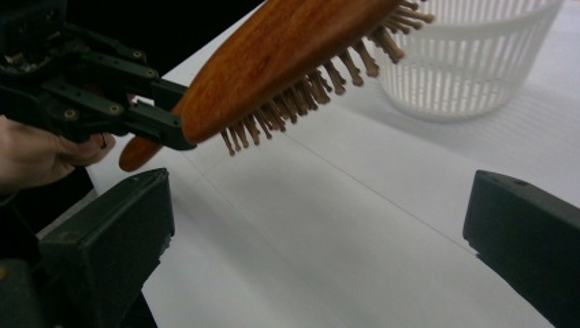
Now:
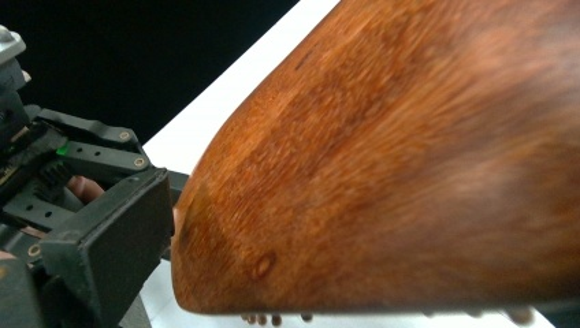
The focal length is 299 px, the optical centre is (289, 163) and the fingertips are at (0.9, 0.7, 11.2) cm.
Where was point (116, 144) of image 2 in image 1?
[130, 59]
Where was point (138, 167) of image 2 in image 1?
[149, 76]
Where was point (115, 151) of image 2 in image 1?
[130, 63]
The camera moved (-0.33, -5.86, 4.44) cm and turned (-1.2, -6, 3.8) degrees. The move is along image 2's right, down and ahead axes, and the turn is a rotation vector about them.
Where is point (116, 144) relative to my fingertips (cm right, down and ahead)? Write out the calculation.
Same point in image 1: (130, 59)
Lens distortion: small
Without the rotation = (130, 59) rotated by (1.2, 6, -3.8) degrees = (161, 67)
Disparity in y = 67 - 144 = -77 px
Pixels from centre = 67 - 163 = -96 px
Depth = (focal length * move down - pixels from centre * move ahead) / disparity = (299 * (-5.86) - (-96) * 4.44) / (-77) = (-1752.14 - (-426.24)) / (-77) = -1325.9 / (-77) = 17.2 cm
Right of the camera = (x - centre x) * depth / focal length = (116 - 289) * 17.2 / 299 = -10.0 cm
Down from the camera = (y - centre y) * depth / focal length = (144 - 163) * 17.2 / 299 = -1.1 cm
Offset = (right, down, depth) - fingertips = (-10.0, -1.1, 17.2) - (0.9, 0.7, 11.2) = (-10.9, -1.8, 6.0) cm
If I closed now, would that point be between the fingertips? no
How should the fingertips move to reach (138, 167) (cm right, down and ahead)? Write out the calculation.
Same point in image 1: (149, 76)
Lens distortion: small
Without the rotation = (149, 76) rotated by (1.2, 6, -3.8) degrees = (179, 81)
Disparity in y = 81 - 167 = -86 px
Pixels from centre = 81 - 163 = -82 px
Depth = (focal length * move down - pixels from centre * move ahead) / disparity = (299 * (-5.86) - (-82) * 4.44) / (-86) = (-1752.14 - (-364.08)) / (-86) = -1388.06 / (-86) = 16.1 cm
Right of the camera = (x - centre x) * depth / focal length = (138 - 289) * 16.1 / 299 = -8.1 cm
Down from the camera = (y - centre y) * depth / focal length = (167 - 163) * 16.1 / 299 = 0.2 cm
Offset = (right, down, depth) - fingertips = (-8.1, 0.2, 16.1) - (0.9, 0.7, 11.2) = (-9.0, -0.5, 4.9) cm
If I closed now, would that point be between the fingertips? no
